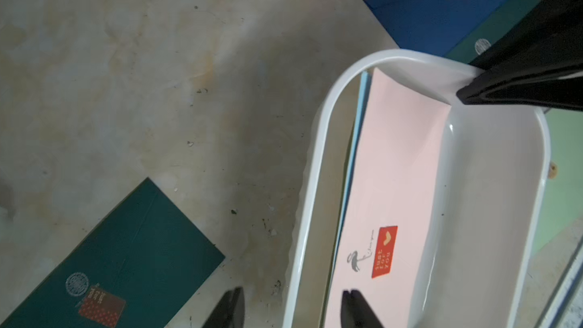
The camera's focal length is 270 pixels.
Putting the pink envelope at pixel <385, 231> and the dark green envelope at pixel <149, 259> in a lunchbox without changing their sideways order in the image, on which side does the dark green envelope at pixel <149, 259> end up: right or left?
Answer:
left
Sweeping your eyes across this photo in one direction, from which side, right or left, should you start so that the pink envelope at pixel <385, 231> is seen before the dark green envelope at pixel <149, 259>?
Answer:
right
